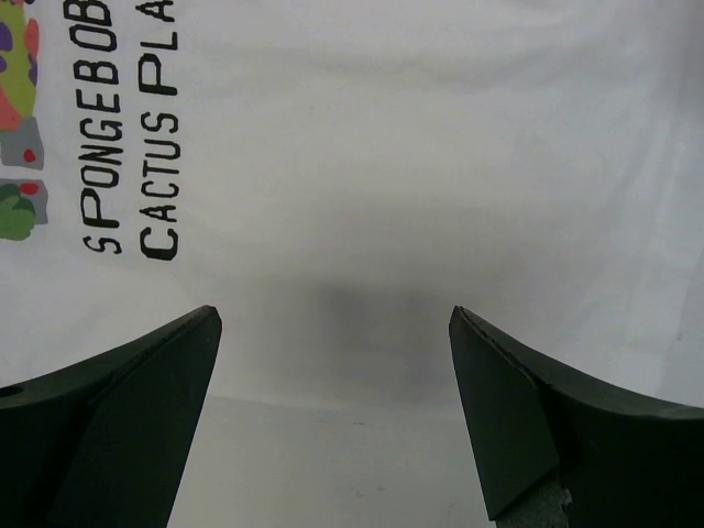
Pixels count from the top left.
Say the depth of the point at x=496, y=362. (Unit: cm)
10.5 cm
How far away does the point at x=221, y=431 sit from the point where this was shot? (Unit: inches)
11.2 in
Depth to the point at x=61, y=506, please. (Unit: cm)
7.2 cm
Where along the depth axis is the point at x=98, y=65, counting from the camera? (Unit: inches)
8.8 in
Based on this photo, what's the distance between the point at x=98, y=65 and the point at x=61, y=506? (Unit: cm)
22.9 cm
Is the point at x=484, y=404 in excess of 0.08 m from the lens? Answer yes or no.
Yes
